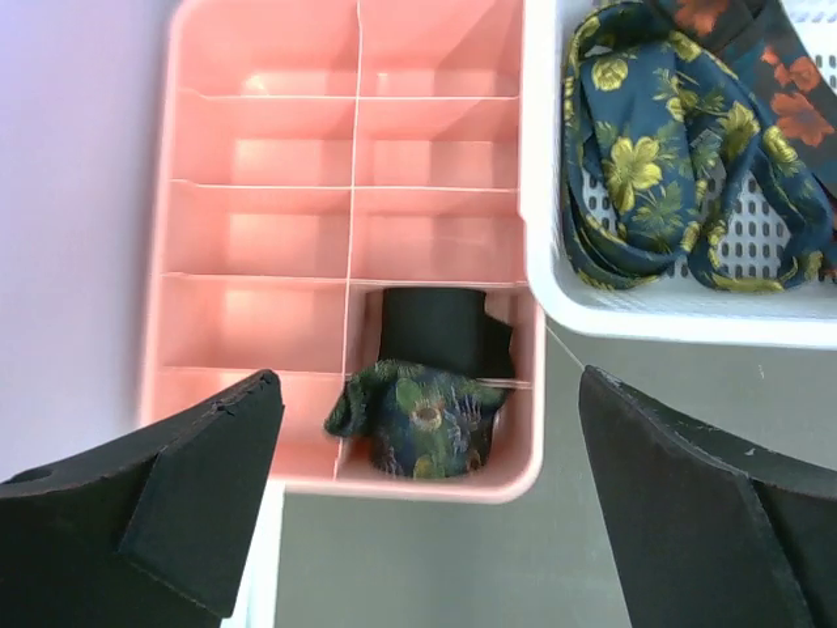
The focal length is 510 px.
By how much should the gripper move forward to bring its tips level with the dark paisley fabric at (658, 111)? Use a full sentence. In the gripper's forward direction, the gap from the tips to the dark paisley fabric at (658, 111) measures 24.2cm.
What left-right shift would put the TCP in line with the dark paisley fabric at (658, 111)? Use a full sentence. The side offset from the fingertips to the dark paisley fabric at (658, 111) works out to 15.3cm right.
